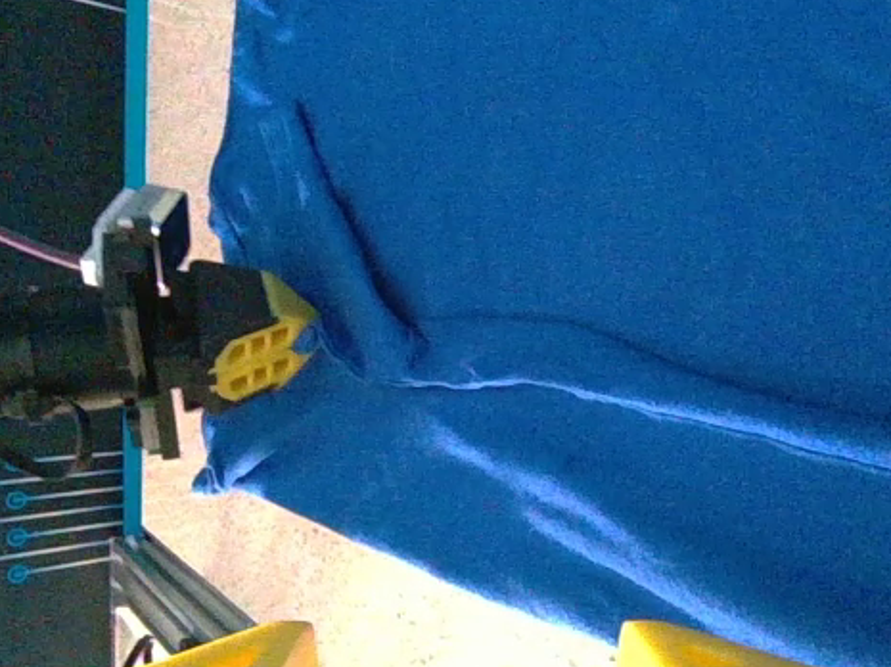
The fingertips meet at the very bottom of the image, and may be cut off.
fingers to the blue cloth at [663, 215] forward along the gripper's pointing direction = 17.8 cm
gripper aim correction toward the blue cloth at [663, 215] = right 6.7 cm, up 1.1 cm
